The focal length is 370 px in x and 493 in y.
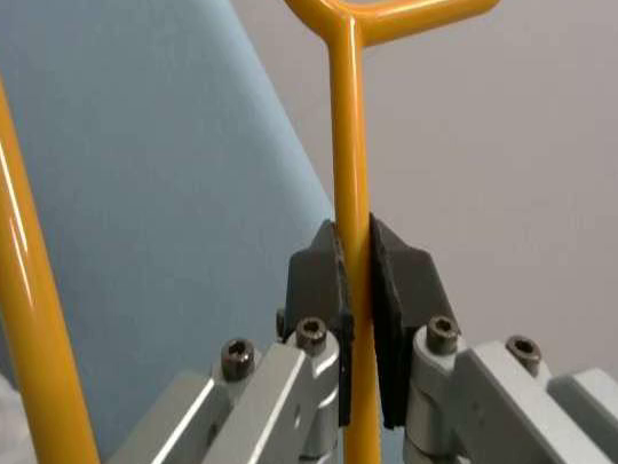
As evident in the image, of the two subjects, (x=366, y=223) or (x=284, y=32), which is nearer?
(x=366, y=223)

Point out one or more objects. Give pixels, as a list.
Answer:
- orange hanger bar (351, 260)

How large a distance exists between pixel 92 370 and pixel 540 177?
27.45 inches

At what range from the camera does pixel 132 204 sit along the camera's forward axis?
485 millimetres

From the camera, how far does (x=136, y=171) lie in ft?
1.595

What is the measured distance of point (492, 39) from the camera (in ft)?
1.966

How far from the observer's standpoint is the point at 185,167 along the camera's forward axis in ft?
1.595

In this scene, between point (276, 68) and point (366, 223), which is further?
point (276, 68)

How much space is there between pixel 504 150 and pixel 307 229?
1.167 feet

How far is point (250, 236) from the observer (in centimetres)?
48.3

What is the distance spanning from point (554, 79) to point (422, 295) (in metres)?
0.647

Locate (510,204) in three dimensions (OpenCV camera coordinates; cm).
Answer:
(33.3, -3.4, 60.4)

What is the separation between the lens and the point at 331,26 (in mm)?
129

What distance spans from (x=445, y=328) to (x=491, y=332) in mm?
593

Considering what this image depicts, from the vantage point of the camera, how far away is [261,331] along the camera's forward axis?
1.555ft

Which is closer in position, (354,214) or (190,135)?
(354,214)

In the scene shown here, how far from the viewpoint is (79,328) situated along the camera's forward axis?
1.553 ft

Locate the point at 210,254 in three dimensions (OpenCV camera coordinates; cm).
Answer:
(-12.7, 2.2, 48.1)
